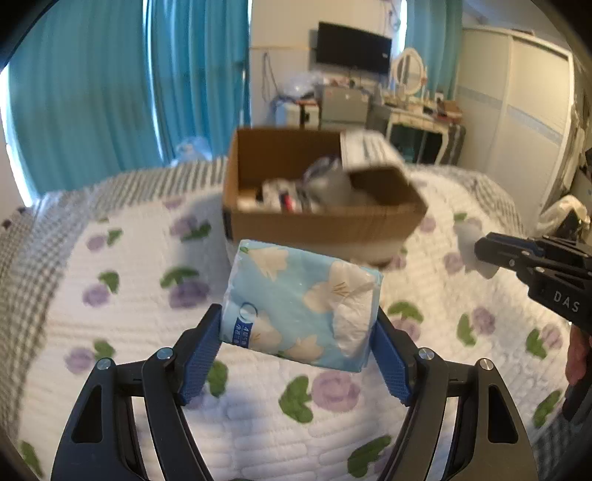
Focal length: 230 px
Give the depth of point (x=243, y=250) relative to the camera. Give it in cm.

10.4

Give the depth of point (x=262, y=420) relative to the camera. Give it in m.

0.154

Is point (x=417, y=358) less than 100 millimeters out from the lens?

Yes

